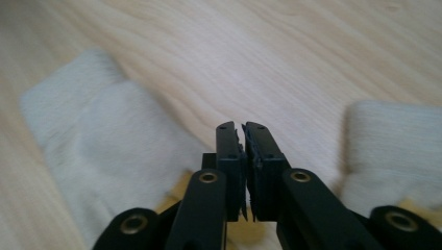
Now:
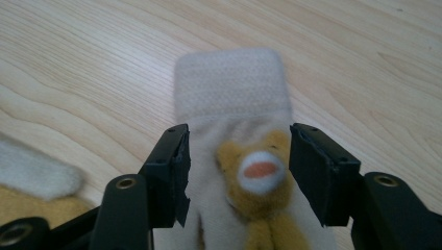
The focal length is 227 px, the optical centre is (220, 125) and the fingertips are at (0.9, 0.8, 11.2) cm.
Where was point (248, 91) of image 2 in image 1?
[437, 155]
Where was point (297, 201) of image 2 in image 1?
out of view
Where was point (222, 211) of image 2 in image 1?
out of view
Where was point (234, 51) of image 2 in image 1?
[421, 109]
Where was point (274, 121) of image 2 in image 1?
out of view
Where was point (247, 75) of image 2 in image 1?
[436, 139]
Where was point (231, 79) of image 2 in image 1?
[420, 139]
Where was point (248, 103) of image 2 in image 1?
[435, 168]
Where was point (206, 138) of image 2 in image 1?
[387, 191]
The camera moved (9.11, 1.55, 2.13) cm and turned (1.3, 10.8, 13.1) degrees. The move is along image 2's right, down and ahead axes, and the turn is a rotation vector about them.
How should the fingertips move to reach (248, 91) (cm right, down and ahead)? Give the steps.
In image 1: (437, 155)
Lens distortion: small
Without the rotation = (437, 155) rotated by (-1.3, -10.8, -13.1) degrees = (369, 117)
Disparity in x = 369 - 248 = 121 px
Pixels from centre = 369 - 220 = 149 px
Depth = (focal length · move right - pixels from centre · move ahead) / disparity = (227 · 9.11 - 149 · 2.13) / 121 = (2067.97 - 317.37) / 121 = 1750.6 / 121 = 14.5 cm
Right of the camera = (x - centre x) · depth / focal length = (248 - 220) · 14.5 / 227 = 1.8 cm
Down from the camera = (y - centre y) · depth / focal length = (91 - 125) · 14.5 / 227 = -2.2 cm
From the fingertips = (right, down, depth) - fingertips = (1.8, -2.2, 14.5) - (0.9, 0.8, 11.2) = (0.9, -3.0, 3.3) cm
Between the fingers? no
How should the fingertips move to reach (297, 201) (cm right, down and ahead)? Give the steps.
In image 1: out of view, so can't triangulate
Estimated depth ≈ 10.1 cm
Right of the camera = (x - centre x) · depth / focal length = (297 - 220) · 10.1 / 227 = 3.4 cm
Down from the camera = (y - centre y) · depth / focal length = (201 - 125) · 10.1 / 227 = 3.4 cm
From the fingertips = (right, down, depth) - fingertips = (3.4, 3.4, 10.1) - (0.9, 0.8, 11.2) = (2.5, 2.6, -1.1) cm
Between the fingers? no
